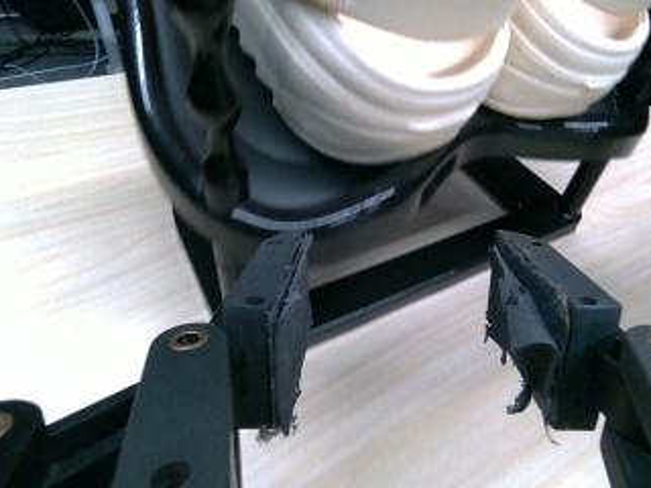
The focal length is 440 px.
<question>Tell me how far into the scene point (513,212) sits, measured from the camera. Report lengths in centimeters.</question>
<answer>roughly 31.5 centimeters</answer>
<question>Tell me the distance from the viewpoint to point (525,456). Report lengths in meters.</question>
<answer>roughly 0.209 meters</answer>
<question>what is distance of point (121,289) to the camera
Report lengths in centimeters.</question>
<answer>roughly 26.8 centimeters</answer>
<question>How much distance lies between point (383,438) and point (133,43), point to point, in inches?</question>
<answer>roughly 7.9 inches</answer>
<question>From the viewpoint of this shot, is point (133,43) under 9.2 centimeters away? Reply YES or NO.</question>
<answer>NO</answer>
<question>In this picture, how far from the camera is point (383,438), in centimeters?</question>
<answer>roughly 21.3 centimeters</answer>
